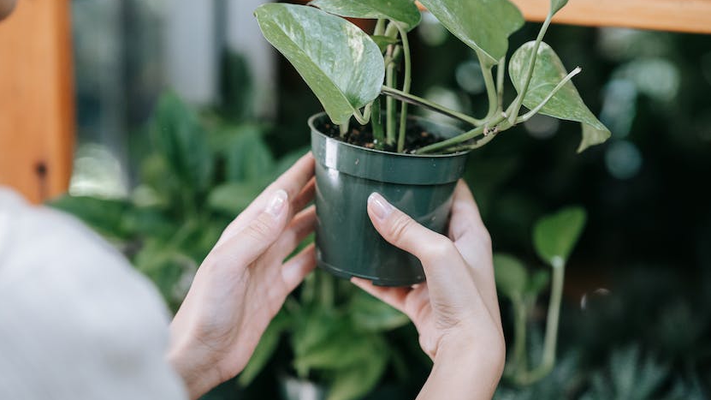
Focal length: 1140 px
the pot rim at pixel (381, 151) depth (from camera) ... 29.3in
measured distance the dark green plastic pot at pixel (394, 185) to the pot rim at pixel (381, 151) ... 1.0in
the pot rim at pixel (381, 151) actual length ... 4.4in
required jaw opening for the dark green plastic pot at pixel (394, 185) ... 4.7in
